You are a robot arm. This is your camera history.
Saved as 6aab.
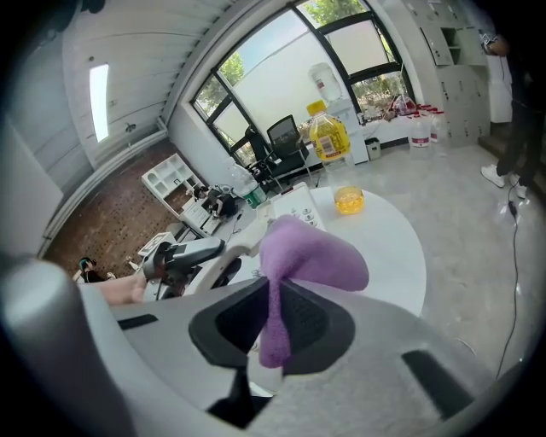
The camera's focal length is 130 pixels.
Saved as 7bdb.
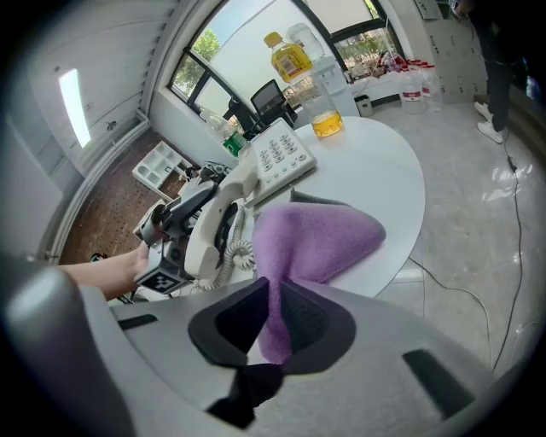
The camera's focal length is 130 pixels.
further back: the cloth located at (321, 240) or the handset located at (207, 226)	The handset
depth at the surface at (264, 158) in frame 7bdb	0.27 m
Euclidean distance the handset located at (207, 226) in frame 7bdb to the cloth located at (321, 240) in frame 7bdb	0.15 m
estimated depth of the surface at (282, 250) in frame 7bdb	0.11 m
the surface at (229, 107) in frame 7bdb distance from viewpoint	1.63 m
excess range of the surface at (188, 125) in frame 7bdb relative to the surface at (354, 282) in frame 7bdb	2.01 m
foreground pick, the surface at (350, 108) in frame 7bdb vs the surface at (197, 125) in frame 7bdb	The surface at (350, 108) in frame 7bdb
